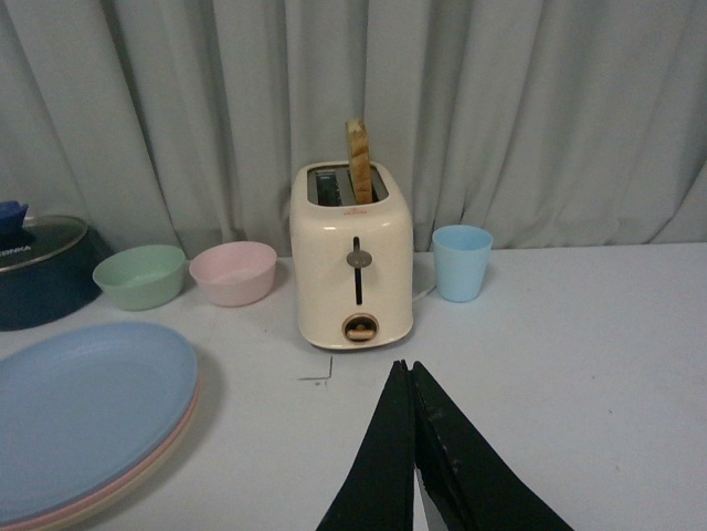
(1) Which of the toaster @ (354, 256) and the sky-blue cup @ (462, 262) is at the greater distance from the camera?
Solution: sky-blue cup
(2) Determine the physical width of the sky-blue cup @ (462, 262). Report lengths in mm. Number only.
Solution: 63
